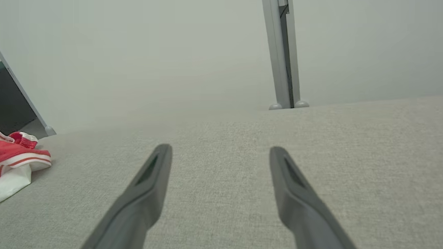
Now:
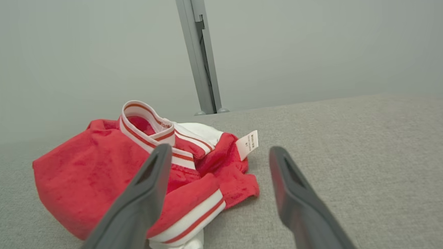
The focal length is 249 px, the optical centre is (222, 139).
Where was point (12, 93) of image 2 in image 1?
[98, 83]
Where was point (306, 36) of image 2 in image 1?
[411, 20]
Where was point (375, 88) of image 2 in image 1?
out of view
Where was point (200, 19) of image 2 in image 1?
[284, 3]
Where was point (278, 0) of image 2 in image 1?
out of view
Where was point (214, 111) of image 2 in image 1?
[291, 104]
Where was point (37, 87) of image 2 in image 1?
[120, 77]
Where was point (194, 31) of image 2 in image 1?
[277, 18]
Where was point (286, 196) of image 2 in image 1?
on the gripper
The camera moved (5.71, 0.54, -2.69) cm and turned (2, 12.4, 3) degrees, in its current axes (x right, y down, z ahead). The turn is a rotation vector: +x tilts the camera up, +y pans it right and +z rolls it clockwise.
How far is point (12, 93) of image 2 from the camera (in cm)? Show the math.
Match in image 1: (98, 83)
Lens distortion: too large to triangulate
Depth: about 76.3 cm
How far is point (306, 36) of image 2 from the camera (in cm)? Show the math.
Match in image 1: (411, 20)
Lens distortion: too large to triangulate
Depth: about 60.8 cm
